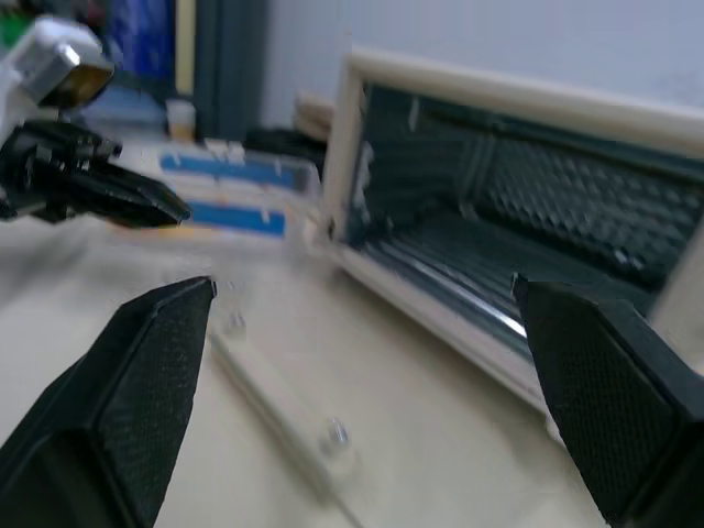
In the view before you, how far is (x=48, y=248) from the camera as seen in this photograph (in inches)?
15.74

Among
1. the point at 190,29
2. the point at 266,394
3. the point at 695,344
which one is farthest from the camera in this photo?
the point at 190,29

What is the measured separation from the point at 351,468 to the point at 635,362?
201mm

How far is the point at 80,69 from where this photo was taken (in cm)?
27.2

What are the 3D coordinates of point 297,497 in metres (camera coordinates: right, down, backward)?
(-0.024, 0.118, -0.218)

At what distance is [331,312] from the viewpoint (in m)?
0.395

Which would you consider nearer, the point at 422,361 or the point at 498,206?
the point at 422,361

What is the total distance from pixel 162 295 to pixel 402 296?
26.7 centimetres

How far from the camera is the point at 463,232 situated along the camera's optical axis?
472 mm

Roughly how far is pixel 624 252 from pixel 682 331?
212 millimetres

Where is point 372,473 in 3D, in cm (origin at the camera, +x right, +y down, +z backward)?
(1.4, 11.3, -23.3)

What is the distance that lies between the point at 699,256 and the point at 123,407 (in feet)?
0.797

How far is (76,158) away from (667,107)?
13.15 inches

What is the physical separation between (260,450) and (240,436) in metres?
0.015

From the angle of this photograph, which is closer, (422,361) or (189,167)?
(422,361)

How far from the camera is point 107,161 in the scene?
0.969ft

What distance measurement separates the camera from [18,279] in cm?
34.6

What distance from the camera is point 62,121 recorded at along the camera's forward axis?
0.288 m

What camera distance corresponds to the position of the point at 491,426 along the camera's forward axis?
0.276m

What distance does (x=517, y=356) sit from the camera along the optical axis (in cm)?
27.8

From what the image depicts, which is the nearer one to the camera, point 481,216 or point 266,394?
point 266,394

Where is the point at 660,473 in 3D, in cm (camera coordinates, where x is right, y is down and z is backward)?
(4.4, 2.9, -5.9)

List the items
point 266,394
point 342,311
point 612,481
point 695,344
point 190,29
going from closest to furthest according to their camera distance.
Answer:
point 612,481 < point 695,344 < point 266,394 < point 342,311 < point 190,29
